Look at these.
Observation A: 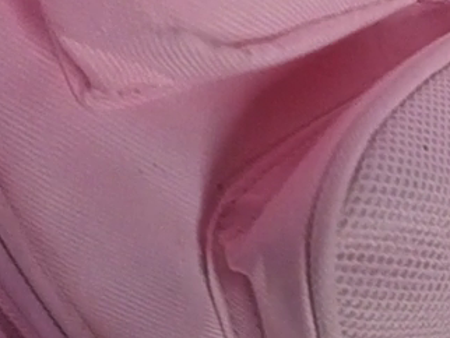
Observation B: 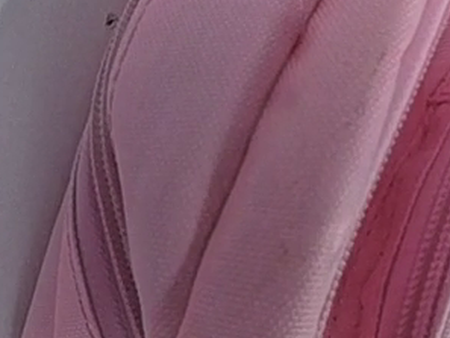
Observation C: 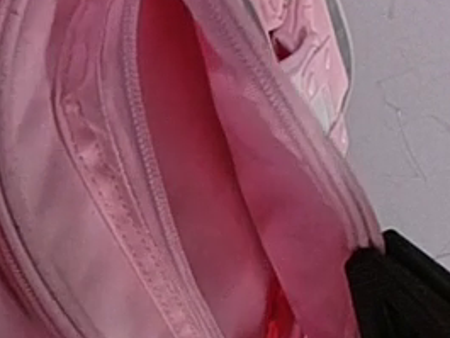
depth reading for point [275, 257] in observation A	10 cm
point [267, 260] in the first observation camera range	10 cm
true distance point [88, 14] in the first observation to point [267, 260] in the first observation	6 cm
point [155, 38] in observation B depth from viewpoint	12 cm
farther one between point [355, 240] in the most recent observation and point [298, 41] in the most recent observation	point [298, 41] in the most recent observation
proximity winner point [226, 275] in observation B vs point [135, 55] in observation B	point [226, 275] in observation B
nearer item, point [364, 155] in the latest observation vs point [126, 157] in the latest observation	point [126, 157] in the latest observation
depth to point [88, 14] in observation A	9 cm
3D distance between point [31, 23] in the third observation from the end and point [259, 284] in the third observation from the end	7 cm
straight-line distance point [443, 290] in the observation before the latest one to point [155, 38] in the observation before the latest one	8 cm
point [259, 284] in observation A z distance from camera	10 cm
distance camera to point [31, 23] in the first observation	9 cm
